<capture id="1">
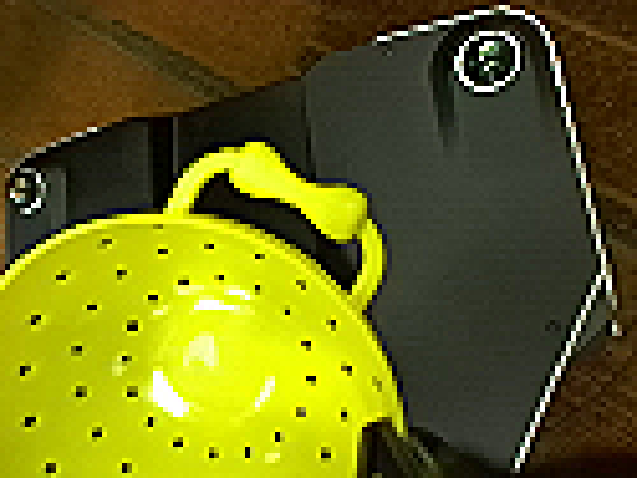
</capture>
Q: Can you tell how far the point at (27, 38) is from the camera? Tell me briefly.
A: About 0.944 meters from the camera.
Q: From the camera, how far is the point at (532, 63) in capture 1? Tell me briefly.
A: About 0.370 meters.
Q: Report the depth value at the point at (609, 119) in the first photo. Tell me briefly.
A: Close to 0.611 meters.
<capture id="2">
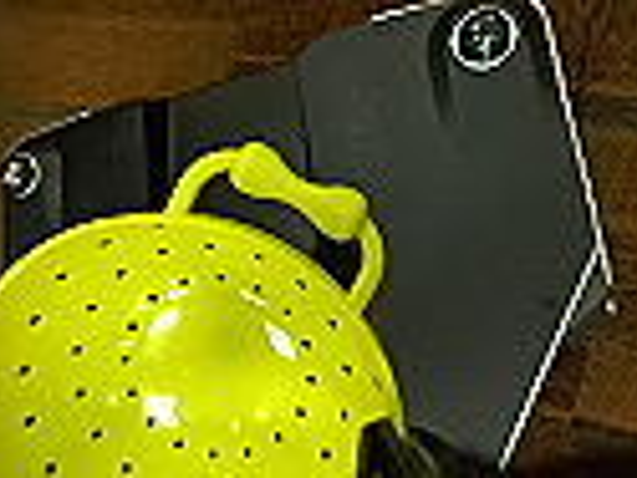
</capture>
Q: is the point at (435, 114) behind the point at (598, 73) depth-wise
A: No.
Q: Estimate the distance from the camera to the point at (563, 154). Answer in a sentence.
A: I'd say 0.374 meters.
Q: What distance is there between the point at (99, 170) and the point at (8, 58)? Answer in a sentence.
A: They're about 0.622 meters apart.
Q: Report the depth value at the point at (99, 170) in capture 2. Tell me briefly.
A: Close to 0.550 meters.
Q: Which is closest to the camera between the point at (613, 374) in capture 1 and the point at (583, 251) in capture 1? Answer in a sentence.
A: The point at (583, 251) in capture 1 is the nearer one.
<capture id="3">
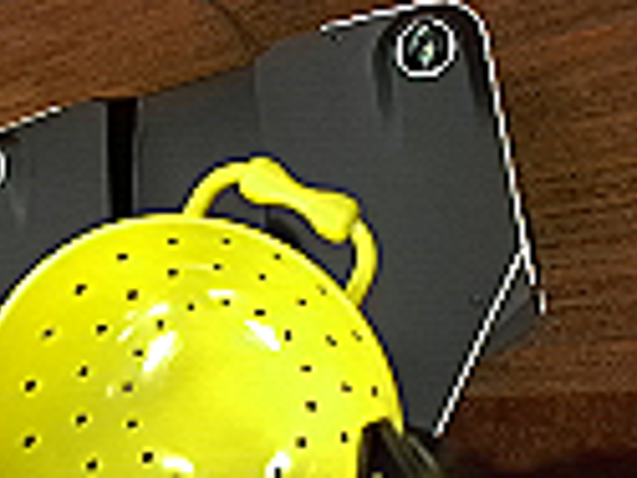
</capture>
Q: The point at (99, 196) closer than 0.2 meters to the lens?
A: No.
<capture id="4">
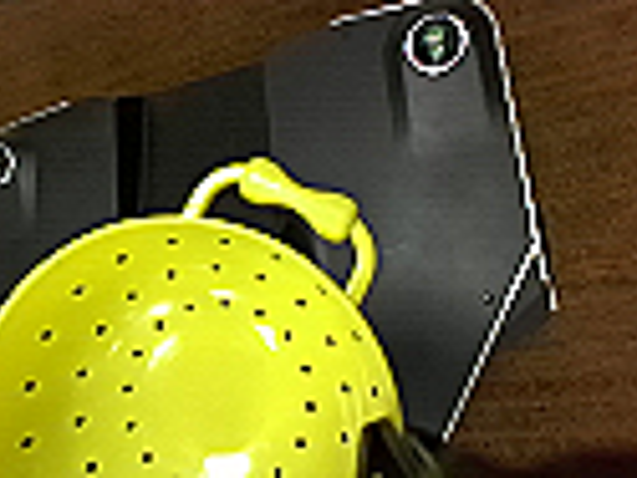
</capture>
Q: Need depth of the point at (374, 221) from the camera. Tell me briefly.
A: Roughly 0.417 meters from the viewpoint.
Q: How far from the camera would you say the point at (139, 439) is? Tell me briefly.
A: Roughly 0.151 meters.
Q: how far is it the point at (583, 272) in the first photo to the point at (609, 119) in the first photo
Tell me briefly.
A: About 0.372 meters, straight-line.
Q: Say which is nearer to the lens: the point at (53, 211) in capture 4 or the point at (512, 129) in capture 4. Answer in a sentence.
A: The point at (512, 129) in capture 4 is closer.
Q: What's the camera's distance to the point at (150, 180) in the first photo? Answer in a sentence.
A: I'd say 0.517 meters.
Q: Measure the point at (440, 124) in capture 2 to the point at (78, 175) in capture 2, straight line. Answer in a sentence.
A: I get 0.424 meters.
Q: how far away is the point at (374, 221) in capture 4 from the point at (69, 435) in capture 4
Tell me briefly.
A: Approximately 0.312 meters.
